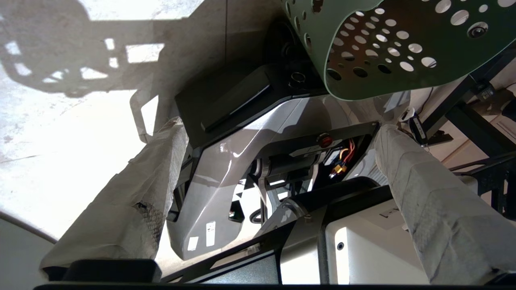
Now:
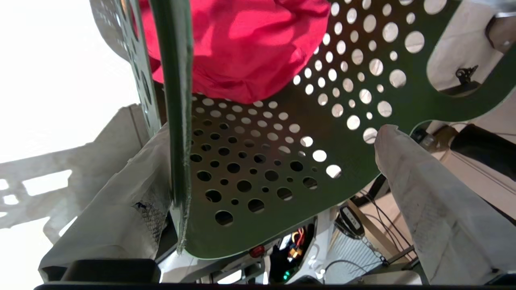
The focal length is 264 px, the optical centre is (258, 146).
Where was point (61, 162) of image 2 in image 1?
[158, 33]
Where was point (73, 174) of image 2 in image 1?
[164, 49]
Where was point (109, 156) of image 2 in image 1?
[197, 37]
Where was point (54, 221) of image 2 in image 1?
[140, 95]
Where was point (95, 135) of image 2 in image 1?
[191, 11]
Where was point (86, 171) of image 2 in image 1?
[175, 48]
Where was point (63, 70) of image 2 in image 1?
out of view
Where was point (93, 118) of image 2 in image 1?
out of view
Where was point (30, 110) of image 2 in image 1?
out of view
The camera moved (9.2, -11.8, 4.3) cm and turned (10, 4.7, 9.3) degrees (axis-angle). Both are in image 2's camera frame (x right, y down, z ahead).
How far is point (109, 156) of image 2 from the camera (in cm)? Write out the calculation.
In image 1: (197, 37)
Lens distortion: small
Without the rotation = (197, 37) rotated by (-10, -4.7, -9.3) degrees = (165, 98)
Disparity in y = 98 - 156 = -58 px
Pixels from centre = 98 - 146 = -48 px
Depth = (focal length * move down - pixels from centre * move ahead) / disparity = (264 * (-11.8) - (-48) * 4.3) / (-58) = (-3115.2 - (-206.4)) / (-58) = -2908.8 / (-58) = 50.2 cm
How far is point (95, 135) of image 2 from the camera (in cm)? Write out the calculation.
In image 1: (191, 11)
Lens distortion: small
Without the rotation = (191, 11) rotated by (-10, -4.7, -9.3) degrees = (156, 75)
Disparity in x = 156 - 95 = 61 px
Pixels from centre = 156 - 258 = -102 px
Depth = (focal length * move right - pixels from centre * move ahead) / disparity = (264 * 9.2 - (-102) * 4.3) / 61 = (2428.8 - (-438.6)) / 61 = 2867.4 / 61 = 47.0 cm
